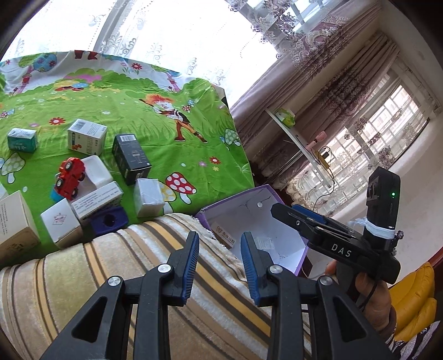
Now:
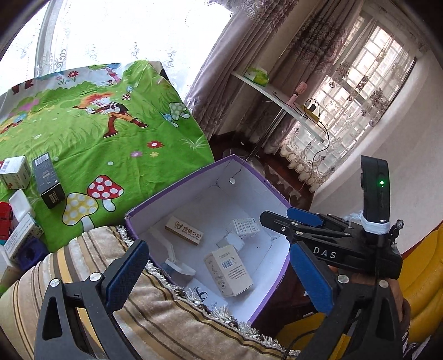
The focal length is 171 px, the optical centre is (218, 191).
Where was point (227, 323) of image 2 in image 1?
hidden
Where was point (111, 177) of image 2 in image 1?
[185, 176]
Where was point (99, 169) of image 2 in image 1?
[174, 166]
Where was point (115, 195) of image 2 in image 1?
[189, 192]
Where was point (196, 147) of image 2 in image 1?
[243, 172]
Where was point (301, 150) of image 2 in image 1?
[307, 191]
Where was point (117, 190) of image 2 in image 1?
[191, 188]
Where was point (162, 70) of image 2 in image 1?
[224, 97]
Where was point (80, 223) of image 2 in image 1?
[161, 206]
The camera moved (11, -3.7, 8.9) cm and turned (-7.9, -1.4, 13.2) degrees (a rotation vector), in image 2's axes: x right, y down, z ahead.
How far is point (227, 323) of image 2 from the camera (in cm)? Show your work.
Match in image 1: hidden, so can't triangulate
Depth by eye ≈ 13.1 cm
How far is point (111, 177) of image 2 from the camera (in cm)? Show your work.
Match in image 1: (185, 176)
Lens distortion: too large to triangulate
Depth by eye ≈ 24.4 cm
